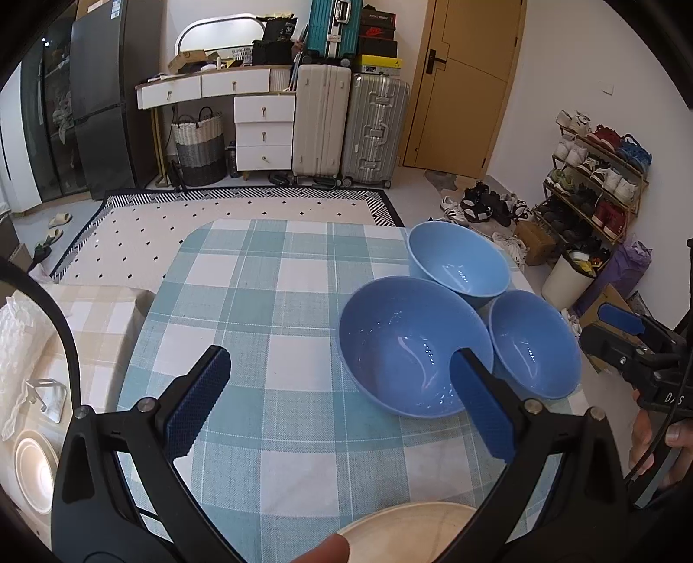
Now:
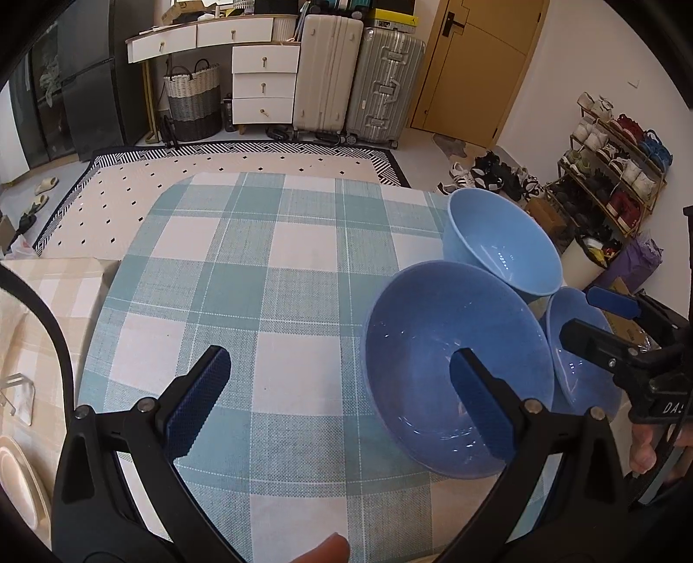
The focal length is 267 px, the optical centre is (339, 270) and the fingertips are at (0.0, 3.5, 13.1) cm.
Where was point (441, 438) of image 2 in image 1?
[409, 405]
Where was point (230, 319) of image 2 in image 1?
[249, 326]
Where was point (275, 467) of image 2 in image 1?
[282, 429]
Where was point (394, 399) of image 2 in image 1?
[370, 378]
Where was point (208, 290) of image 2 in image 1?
[232, 307]
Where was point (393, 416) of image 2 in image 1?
[369, 391]
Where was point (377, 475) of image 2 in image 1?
[360, 437]
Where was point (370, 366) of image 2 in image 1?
[348, 355]
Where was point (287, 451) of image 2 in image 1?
[291, 416]
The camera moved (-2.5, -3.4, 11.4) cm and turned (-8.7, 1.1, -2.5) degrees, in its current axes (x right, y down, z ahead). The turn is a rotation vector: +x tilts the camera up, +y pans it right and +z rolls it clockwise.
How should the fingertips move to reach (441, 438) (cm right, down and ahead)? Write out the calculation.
Same point in image 1: (409, 405)
Lens distortion: too large to triangulate
Depth by eye ≈ 21.9 cm
Right of the camera ≈ 10.4 cm
Down from the camera ≈ 17.1 cm
Offset = (right, down, depth) − fingertips = (10.4, 17.1, 21.9) − (0.0, 3.5, 13.1) = (10.4, 13.6, 8.8) cm
Between the fingers? no
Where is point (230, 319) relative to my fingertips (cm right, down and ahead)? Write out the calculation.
Same point in image 1: (249, 326)
Lens distortion: small
With the camera's turn undone = (249, 326) rotated by (8.7, -1.1, 2.5) degrees = (244, 281)
Parallax in y = 281 − 319 = -38 px
Pixels from centre = 281 − 270 = 11 px
Depth = (focal length × move down − pixels from centre × move ahead) ÷ parallax = (267 × (-3.4) − 11 × 11.4) ÷ (-38) = (-907.8 − 125.4) ÷ (-38) = -1033.2 ÷ (-38) = 27.2 cm
Right of the camera ≈ -11.9 cm
Down from the camera ≈ 5.3 cm
Offset = (right, down, depth) − fingertips = (-11.9, 5.3, 27.2) − (0.0, 3.5, 13.1) = (-11.9, 1.8, 14.1) cm
Between the fingers? no
